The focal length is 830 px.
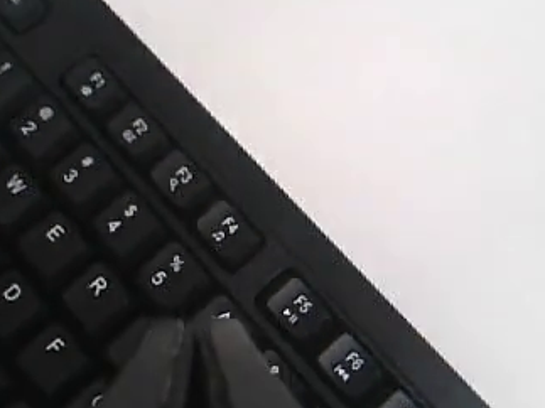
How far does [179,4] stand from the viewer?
0.260 metres

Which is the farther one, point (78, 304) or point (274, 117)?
point (274, 117)

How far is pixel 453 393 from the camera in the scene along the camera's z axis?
0.216 meters

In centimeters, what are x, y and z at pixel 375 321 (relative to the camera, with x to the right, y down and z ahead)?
(2.6, 3.0, 21.9)

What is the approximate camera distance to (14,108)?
23.0 cm

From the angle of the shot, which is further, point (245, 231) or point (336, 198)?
point (336, 198)

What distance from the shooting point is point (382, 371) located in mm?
215

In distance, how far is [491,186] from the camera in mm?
248

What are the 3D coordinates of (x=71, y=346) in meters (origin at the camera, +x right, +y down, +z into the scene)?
(-0.052, 0.037, 0.214)

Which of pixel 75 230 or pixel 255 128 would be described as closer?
pixel 75 230

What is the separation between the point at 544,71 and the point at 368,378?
4.35 inches

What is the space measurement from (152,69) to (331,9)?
0.062 metres

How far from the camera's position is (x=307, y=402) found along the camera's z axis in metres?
0.212

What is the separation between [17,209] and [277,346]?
0.260 feet

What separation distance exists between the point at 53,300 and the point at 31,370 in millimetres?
19

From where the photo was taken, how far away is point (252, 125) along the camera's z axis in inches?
9.84

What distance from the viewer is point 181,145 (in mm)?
230

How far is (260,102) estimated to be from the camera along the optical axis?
9.93 inches

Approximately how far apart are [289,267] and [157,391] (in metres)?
0.133

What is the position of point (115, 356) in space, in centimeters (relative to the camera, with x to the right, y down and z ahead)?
(-4.1, 4.0, 21.3)

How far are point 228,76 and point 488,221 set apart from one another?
0.087 m
